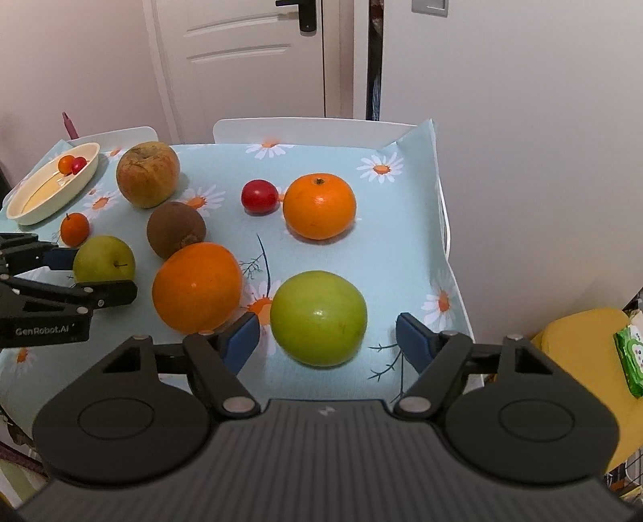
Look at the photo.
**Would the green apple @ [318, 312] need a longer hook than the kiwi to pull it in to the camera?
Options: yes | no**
no

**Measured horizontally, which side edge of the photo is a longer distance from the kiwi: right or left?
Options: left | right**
right

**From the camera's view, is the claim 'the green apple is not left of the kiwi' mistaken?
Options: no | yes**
no

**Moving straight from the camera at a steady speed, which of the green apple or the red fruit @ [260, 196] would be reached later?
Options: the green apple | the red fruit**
the red fruit

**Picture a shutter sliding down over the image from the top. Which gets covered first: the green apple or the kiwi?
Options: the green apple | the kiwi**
the kiwi

